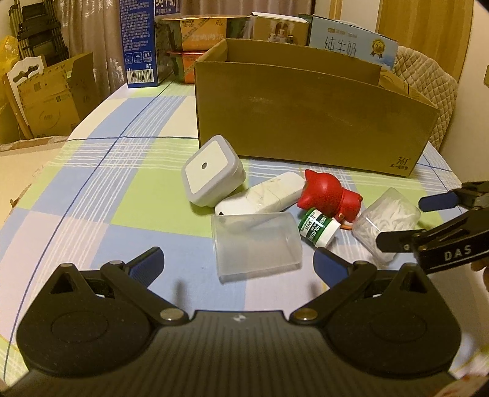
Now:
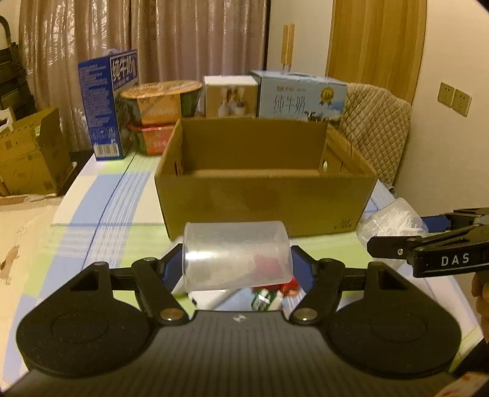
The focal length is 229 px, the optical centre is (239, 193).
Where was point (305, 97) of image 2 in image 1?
[356, 44]
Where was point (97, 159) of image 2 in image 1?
[129, 86]
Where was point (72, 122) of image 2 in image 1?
[106, 73]
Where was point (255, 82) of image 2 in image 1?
[306, 21]
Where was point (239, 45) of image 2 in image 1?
[284, 7]
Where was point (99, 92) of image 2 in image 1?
[139, 15]
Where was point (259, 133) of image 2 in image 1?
[309, 63]
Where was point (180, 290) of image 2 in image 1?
[205, 202]
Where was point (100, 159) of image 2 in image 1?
[133, 86]
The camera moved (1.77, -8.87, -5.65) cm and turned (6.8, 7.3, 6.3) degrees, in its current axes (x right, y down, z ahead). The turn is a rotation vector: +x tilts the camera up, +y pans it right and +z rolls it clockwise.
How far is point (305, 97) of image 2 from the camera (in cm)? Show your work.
In image 1: (356, 44)
Lens distortion: too large to triangulate
Depth ~ 55.5 cm
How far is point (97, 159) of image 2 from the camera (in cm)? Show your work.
In image 1: (129, 86)
Lens distortion: too large to triangulate
Depth ~ 53.4 cm
